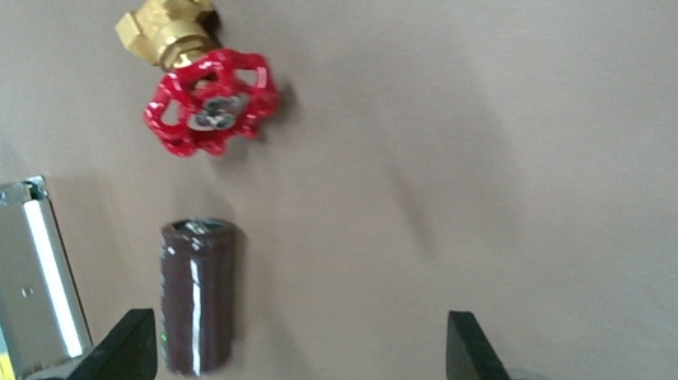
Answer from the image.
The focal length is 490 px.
What is the distance between the camera and the brass valve at (x=199, y=80)?
around 17.1 centimetres

does the gripper need to shift right to line up with the dark brown capacitor at (x=199, y=295)
Return a boolean.
false

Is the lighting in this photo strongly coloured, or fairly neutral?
Fairly neutral

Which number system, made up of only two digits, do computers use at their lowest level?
Binary

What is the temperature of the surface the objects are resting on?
I can't tell its temperature from a photo.

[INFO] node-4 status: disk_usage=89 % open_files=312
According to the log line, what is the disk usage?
89 %

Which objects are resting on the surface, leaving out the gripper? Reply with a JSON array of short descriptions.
["brass valve with a red handwheel", "dark brown cylindrical capacitor", "flat silver metallic object"]

